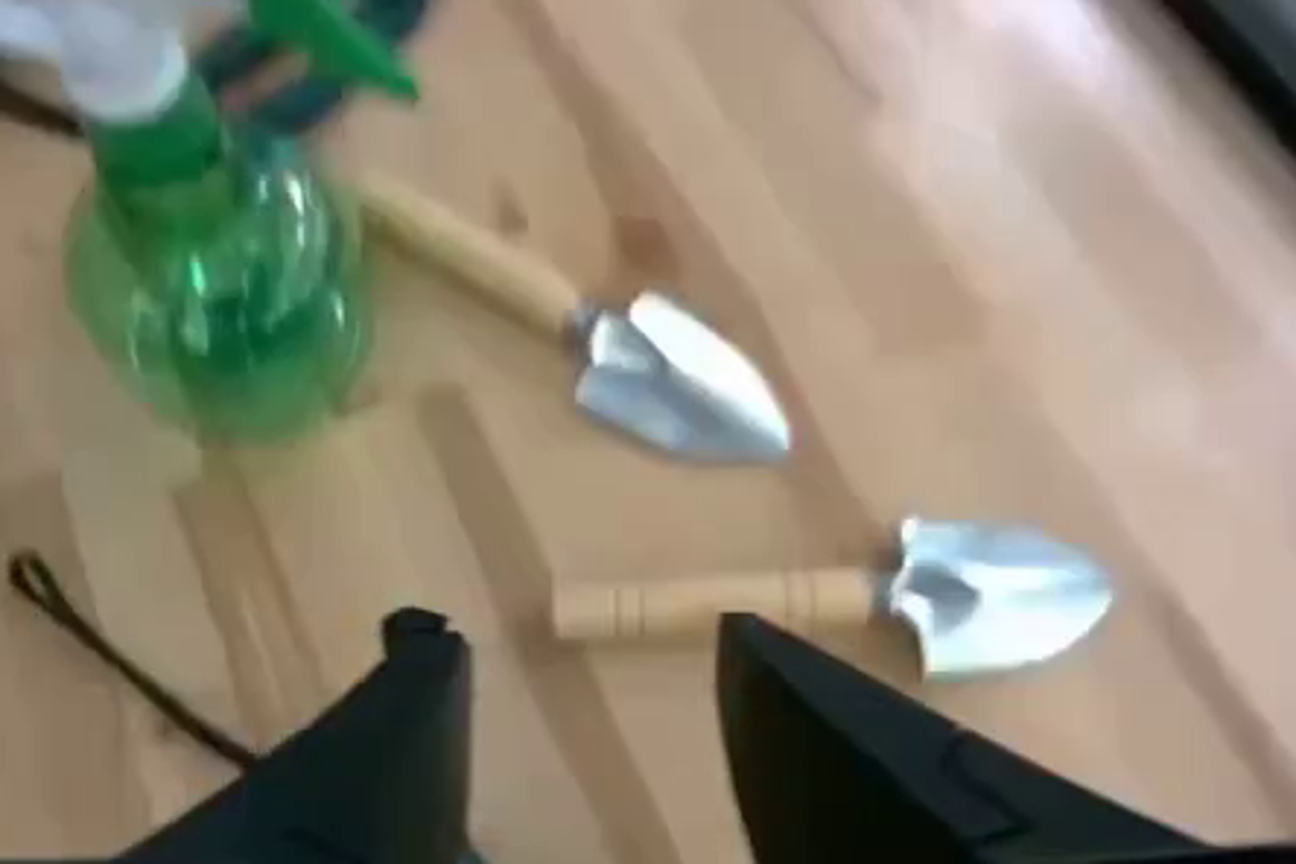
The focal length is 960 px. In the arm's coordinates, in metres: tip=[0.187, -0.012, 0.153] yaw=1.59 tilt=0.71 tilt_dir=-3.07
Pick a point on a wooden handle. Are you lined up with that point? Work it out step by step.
Wooden handle: pixel (798, 596)
Where the gripper would land if it went straight down: (585, 775)
Offset right in the picture ≈ 0.065 m
Offset up in the picture ≈ 0.052 m
Picture right, in the arm's axes = (cos(yaw), sin(yaw)) = (cos(1.59), sin(1.59)) = (-0.019, 1.000)
Picture up, in the arm's axes = (-sin(yaw), cos(yaw)) = (-1.000, -0.019)
Move = offset right × picture right + offset up × picture up = 0.065 × (-0.019, 1.000) + 0.052 × (-1.000, -0.019) = (-0.053, 0.064) m
Goal = tip + move = (0.187, -0.012) + (-0.053, 0.064) = (0.134, 0.052) m
Length of the move = √((-0.053)² + 0.064²) = 0.083 m
Lined up (within 0.02 m)? 0.083 ≥ 0.02, so no
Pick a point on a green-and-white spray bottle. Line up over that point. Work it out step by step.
Green-and-white spray bottle: pixel (214, 240)
Where the gripper would land if it went straight down: (585, 775)
Offset right in the picture ≈ -0.097 m
Offset up in the picture ≈ 0.128 m
Picture right, in the arm's axes = (cos(yaw), sin(yaw)) = (cos(1.59), sin(1.59)) = (-0.019, 1.000)
Picture up, in the arm's axes = (-sin(yaw), cos(yaw)) = (-1.000, -0.019)
Move = offset right × picture right + offset up × picture up = -0.097 × (-0.019, 1.000) + 0.128 × (-1.000, -0.019) = (-0.126, -0.099) m
Goal = tip + move = (0.187, -0.012) + (-0.126, -0.099) = (0.061, -0.111) m
Length of the move = √((-0.126)² + (-0.099)²) = 0.160 m
Lined up already (within 0.02 m)? 0.160 ≥ 0.02, so no
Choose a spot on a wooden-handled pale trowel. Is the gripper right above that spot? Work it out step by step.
Wooden-handled pale trowel: pixel (999, 594)
Where the gripper would land if it went straight down: (585, 775)
Offset right in the picture ≈ 0.125 m
Offset up in the picture ≈ 0.053 m
Picture right, in the arm's axes = (cos(yaw), sin(yaw)) = (cos(1.59), sin(1.59)) = (-0.019, 1.000)
Picture up, in the arm's axes = (-sin(yaw), cos(yaw)) = (-1.000, -0.019)
Move = offset right × picture right + offset up × picture up = 0.125 × (-0.019, 1.000) + 0.053 × (-1.000, -0.019) = (-0.055, 0.124) m
Goal = tip + move = (0.187, -0.012) + (-0.055, 0.124) = (0.132, 0.112) m
Length of the move = √((-0.055)² + 0.124²) = 0.136 m
Lined up (within 0.02 m)? 0.136 ≥ 0.02, so no
